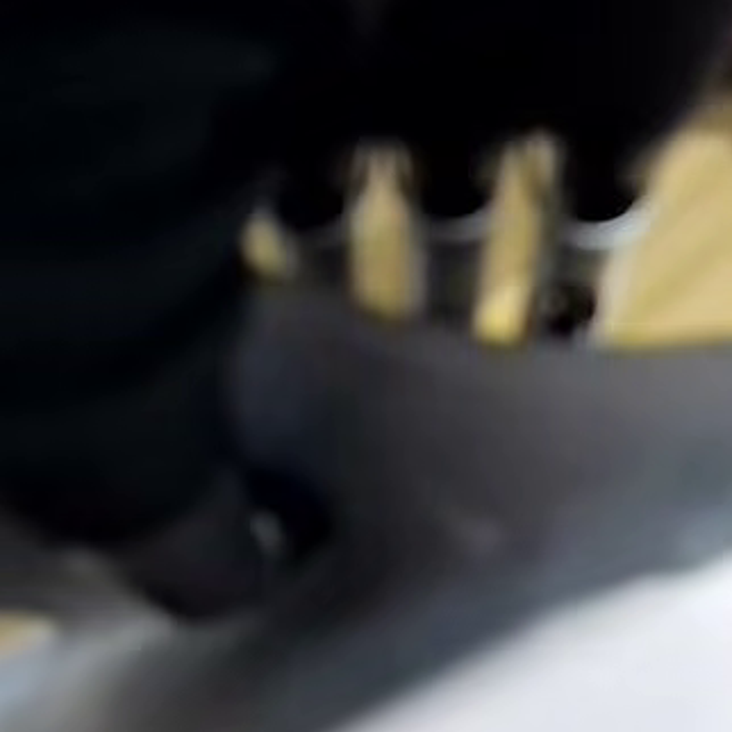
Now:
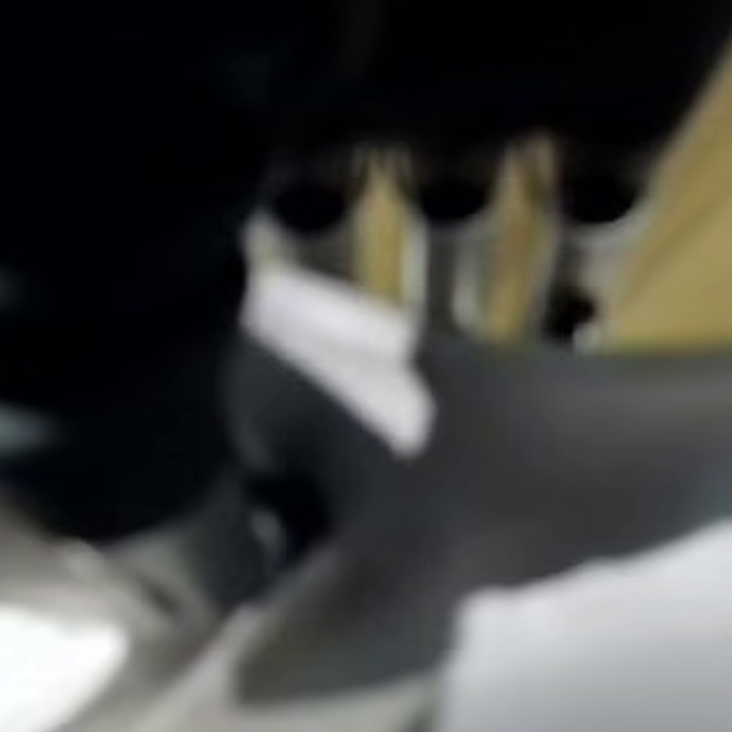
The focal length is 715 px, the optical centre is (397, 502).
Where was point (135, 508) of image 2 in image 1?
on the gripper
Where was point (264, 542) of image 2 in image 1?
on the gripper
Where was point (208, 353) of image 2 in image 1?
on the gripper
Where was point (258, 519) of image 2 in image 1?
on the gripper
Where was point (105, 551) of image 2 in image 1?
on the gripper
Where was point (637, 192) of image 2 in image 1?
on the gripper
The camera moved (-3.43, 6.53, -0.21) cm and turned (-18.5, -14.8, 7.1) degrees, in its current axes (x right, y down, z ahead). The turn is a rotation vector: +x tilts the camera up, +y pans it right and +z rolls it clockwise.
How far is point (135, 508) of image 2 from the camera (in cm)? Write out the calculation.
In image 1: it moves with the camera, so can't triangulate
Depth ≈ 7.5 cm
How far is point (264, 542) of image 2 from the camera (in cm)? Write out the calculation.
In image 1: it moves with the camera, so can't triangulate
Depth ≈ 10.6 cm
